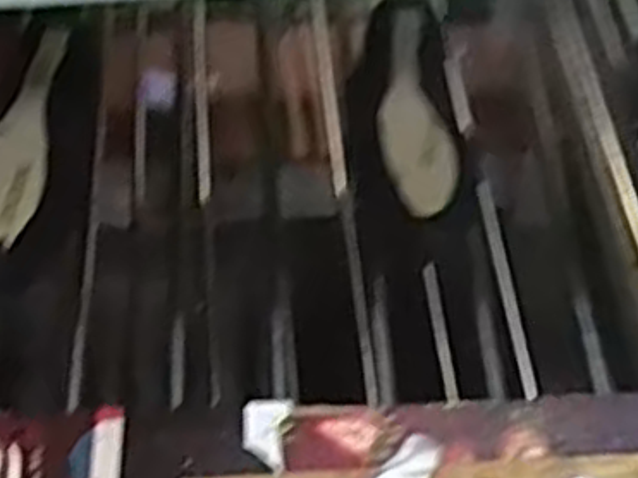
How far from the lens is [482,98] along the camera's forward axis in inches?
46.53

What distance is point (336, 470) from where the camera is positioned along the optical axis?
0.57m

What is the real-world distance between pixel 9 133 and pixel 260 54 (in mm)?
647

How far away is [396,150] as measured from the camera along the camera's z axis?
69.4 centimetres

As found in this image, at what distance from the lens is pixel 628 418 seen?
0.60 m

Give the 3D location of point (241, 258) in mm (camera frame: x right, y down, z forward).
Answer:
(-89, 23, 1239)

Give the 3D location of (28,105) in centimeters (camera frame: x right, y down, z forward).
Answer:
(-20.3, -9.3, 75.2)

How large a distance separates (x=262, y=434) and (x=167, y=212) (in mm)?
541

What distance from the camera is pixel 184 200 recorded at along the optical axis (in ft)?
3.60

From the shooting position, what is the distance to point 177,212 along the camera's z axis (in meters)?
1.09

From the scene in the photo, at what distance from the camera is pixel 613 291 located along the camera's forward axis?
106.0cm

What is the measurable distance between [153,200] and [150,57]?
19.3 centimetres

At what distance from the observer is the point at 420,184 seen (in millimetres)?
684

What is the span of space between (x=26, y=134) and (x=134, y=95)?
0.47 m

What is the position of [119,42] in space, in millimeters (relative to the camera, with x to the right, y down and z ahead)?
(-213, -208, 1159)

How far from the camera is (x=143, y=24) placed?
1196mm
